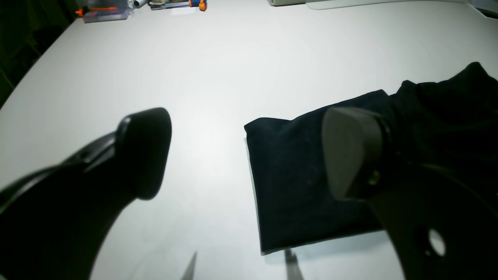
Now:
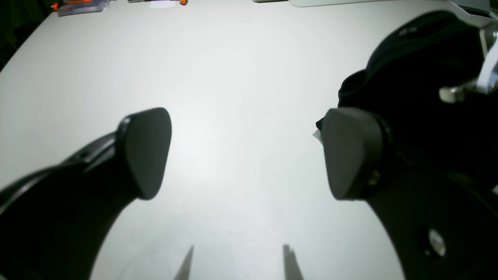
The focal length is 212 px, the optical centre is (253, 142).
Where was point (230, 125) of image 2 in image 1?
[240, 129]
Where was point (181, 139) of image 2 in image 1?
[193, 142]
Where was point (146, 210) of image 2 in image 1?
[156, 210]
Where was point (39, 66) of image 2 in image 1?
[66, 70]
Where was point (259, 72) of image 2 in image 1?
[271, 76]
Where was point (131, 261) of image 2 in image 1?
[142, 258]
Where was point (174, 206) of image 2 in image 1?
[184, 206]
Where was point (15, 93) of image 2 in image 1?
[44, 96]
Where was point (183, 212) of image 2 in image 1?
[192, 213]
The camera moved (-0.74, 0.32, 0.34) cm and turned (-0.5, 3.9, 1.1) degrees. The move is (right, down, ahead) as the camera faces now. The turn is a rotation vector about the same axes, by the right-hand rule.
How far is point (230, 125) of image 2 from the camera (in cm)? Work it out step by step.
Match in image 1: (240, 129)
Lens distortion: small
Corrected for the turn = (240, 129) rotated by (0.5, -3.9, -1.1) degrees = (225, 127)
Shift in x = 225 − 230 = -5 px, too small to triangulate
Estimated depth ≈ 33.0 cm
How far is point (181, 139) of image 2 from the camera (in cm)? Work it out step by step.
Match in image 1: (193, 142)
Lens distortion: small
Corrected for the turn = (193, 142) rotated by (0.5, -3.9, -1.1) degrees = (177, 141)
Shift in x = 177 − 181 = -4 px, too small to triangulate
Estimated depth ≈ 31.6 cm
